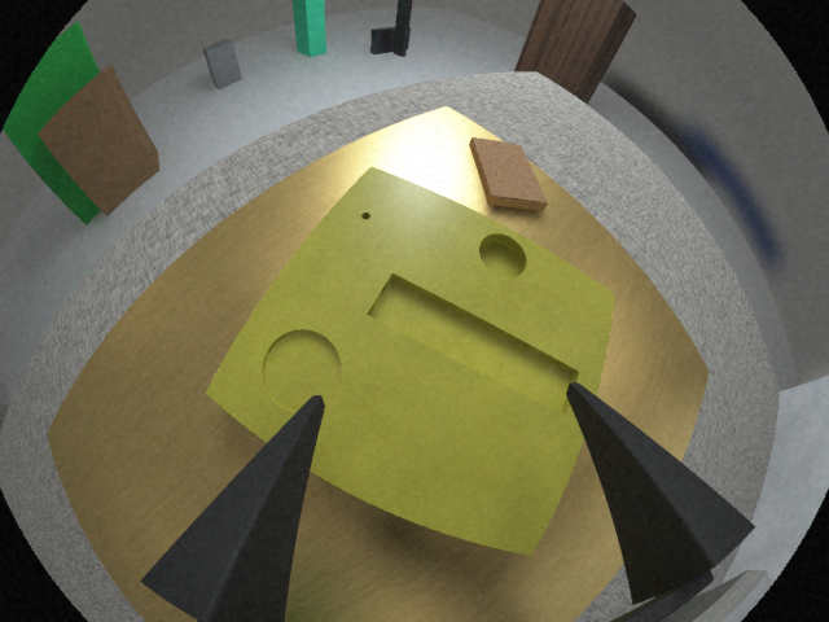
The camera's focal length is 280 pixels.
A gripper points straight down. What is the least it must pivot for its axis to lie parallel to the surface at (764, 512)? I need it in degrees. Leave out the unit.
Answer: 0
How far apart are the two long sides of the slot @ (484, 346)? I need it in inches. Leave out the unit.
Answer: 1
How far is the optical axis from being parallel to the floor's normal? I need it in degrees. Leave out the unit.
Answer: 21
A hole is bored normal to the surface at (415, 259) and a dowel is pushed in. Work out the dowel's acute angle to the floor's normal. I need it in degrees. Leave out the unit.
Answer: 0
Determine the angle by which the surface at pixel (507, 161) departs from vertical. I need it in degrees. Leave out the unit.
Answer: 90
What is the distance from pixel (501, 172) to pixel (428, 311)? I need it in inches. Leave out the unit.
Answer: 6
